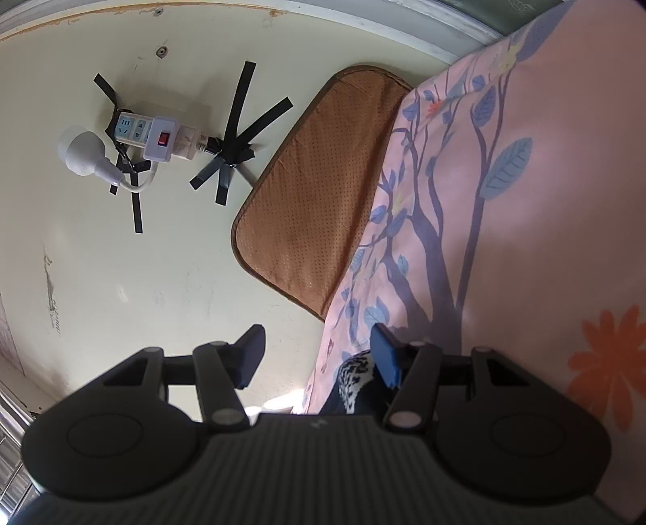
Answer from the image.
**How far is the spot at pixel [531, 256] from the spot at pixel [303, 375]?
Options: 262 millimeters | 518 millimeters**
518 millimeters

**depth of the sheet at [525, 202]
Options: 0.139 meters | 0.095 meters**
0.095 meters

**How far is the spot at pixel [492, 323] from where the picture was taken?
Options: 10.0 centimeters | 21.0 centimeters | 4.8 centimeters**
10.0 centimeters

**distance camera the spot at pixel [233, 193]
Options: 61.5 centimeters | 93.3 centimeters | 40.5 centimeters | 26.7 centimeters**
40.5 centimeters

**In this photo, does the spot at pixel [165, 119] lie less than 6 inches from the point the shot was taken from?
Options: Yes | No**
No

